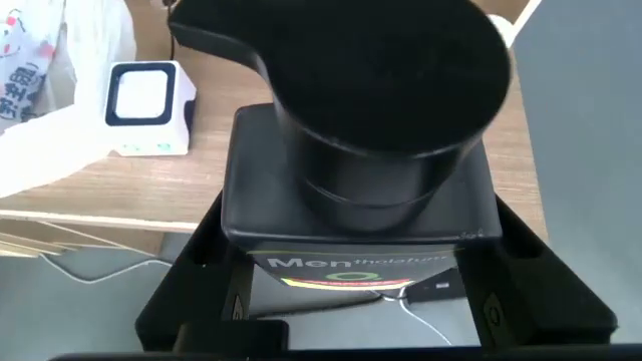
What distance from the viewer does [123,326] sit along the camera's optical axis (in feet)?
3.393

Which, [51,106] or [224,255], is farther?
[51,106]

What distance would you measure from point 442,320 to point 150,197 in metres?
1.001

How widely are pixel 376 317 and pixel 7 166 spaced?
100.8 cm

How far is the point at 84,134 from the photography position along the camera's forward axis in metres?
0.404

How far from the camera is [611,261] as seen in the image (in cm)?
116.1

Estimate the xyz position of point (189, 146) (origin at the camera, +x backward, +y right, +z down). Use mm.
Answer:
(-468, -188, -46)

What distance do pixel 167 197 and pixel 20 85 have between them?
11.34 inches

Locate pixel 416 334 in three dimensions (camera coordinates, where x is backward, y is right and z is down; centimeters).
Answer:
(-106.2, 31.5, 50.9)

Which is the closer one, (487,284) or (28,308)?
(487,284)

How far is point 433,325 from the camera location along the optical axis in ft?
3.515

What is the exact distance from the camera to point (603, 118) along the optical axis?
134.8cm

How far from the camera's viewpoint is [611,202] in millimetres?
1237

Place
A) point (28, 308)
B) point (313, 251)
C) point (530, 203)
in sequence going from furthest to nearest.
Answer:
point (28, 308)
point (530, 203)
point (313, 251)

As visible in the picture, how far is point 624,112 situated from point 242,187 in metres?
1.837

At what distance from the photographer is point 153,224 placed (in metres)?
0.432

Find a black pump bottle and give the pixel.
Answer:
(362, 181)

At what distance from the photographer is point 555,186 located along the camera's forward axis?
1.258 meters
